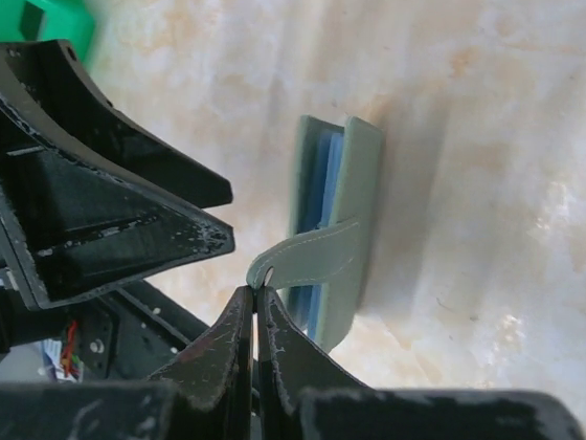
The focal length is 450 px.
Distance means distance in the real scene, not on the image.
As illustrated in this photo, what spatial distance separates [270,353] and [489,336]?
0.541ft

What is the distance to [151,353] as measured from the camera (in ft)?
1.264

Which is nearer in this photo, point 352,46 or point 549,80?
point 549,80

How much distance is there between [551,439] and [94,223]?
0.585 ft

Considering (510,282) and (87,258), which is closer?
(87,258)

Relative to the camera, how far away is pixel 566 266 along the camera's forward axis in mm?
198

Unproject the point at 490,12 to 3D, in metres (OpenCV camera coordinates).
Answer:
(0.090, -0.095, 0.213)

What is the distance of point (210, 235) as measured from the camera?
0.617 feet

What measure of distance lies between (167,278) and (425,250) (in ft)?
0.722

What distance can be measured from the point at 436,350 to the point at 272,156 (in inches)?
5.99

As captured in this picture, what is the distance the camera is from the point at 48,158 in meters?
0.167

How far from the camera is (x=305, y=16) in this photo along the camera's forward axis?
276 mm

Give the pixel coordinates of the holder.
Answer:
(354, 203)

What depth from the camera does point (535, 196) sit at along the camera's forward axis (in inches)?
8.05

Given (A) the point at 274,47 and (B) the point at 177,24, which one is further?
(B) the point at 177,24

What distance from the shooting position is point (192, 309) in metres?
0.352

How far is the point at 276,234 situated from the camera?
0.971 ft

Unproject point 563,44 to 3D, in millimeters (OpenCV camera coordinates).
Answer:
(113, -74, 197)
